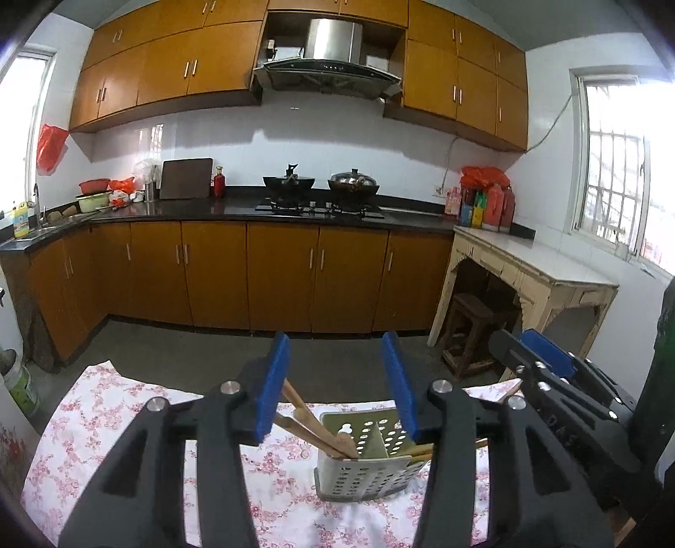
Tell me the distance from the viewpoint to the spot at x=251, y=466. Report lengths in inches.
About 11.0 inches from the camera.
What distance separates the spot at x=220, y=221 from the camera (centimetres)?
I'd estimate 123.4 centimetres.
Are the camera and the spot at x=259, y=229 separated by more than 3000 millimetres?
No.
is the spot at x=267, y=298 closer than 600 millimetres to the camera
No.
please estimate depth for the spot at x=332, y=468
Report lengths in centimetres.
Around 20.3 centimetres.
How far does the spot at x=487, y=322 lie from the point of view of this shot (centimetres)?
The depth is 114.7 centimetres.
